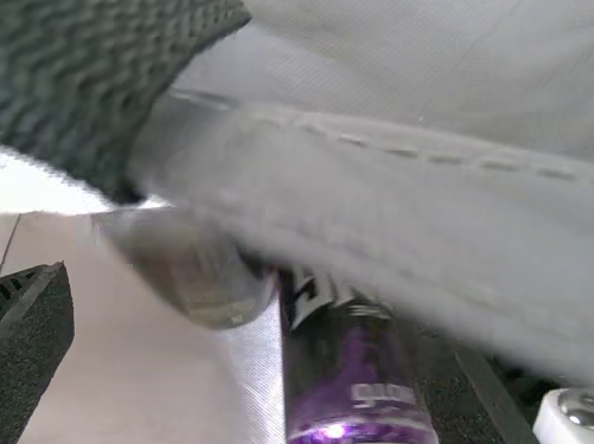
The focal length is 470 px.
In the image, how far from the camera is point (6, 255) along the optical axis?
0.721ft

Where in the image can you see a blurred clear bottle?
(199,269)

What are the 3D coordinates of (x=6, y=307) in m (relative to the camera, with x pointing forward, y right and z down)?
(0.087, -0.058, 0.017)

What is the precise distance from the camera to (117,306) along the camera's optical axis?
0.226 m

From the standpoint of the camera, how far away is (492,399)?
7.1 centimetres

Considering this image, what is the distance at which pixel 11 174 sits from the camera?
95mm

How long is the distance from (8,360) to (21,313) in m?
0.010

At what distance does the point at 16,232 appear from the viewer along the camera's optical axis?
0.228m

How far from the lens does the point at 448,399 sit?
84 millimetres

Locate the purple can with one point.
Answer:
[355,392]

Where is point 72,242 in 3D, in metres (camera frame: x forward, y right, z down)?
(0.240, -0.120, 0.011)

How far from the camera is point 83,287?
0.225 m

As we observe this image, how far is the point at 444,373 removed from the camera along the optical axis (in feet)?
0.282
